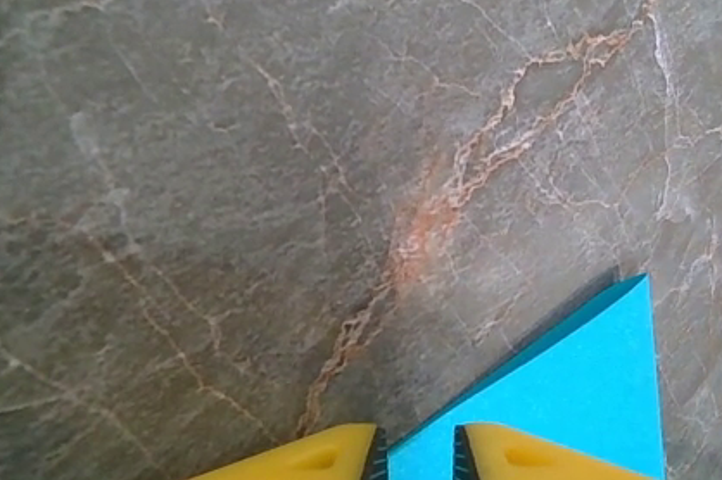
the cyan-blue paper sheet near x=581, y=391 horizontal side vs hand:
Right.
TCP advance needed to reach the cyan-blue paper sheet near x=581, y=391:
26 mm.
